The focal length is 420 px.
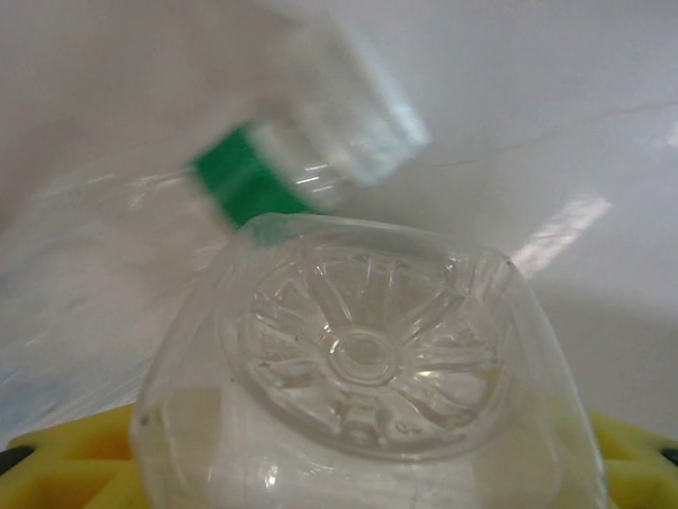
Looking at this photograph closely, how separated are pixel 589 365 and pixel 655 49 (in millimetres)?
95

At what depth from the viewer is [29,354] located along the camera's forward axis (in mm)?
205

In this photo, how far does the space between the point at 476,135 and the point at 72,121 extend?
5.49 inches

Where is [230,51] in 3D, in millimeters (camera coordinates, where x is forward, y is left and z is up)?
(124, 32, 61)

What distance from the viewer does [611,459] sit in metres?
0.062

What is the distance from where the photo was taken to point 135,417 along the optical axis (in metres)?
0.073

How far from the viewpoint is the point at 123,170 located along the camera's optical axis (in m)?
0.152

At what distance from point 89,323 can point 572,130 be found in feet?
0.673

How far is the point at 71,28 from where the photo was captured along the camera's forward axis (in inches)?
5.28

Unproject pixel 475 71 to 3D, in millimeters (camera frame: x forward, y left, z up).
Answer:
(110, -37, 49)

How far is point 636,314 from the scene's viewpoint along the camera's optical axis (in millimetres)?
126

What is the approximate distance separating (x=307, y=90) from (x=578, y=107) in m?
0.074

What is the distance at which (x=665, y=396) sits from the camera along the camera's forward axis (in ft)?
0.444

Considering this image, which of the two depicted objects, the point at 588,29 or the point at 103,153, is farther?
the point at 103,153

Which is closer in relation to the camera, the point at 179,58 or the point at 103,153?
the point at 179,58

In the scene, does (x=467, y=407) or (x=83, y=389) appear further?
(x=83, y=389)

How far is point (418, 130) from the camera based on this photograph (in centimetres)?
12.0

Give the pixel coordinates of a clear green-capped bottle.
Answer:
[297, 159]
